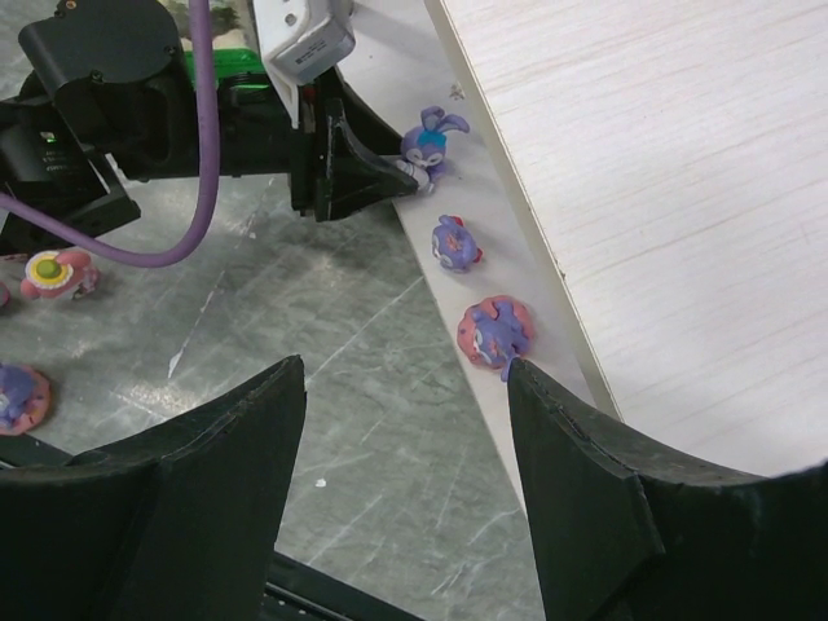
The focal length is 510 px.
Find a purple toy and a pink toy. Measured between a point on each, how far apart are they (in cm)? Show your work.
Purple toy: pixel (423, 142), depth ≈ 39.3 cm
Pink toy: pixel (56, 274), depth ≈ 42.5 cm
Gap in the image plane ≈ 32.6 cm
Depth gap = 42.5 − 39.3 = 3.2 cm
Distance = √(gap in the image plane² + depth gap²) = √(32.6² + 3.2²) = 32.8 cm
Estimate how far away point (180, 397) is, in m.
0.474
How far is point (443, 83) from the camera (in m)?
0.453
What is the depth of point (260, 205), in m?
0.497
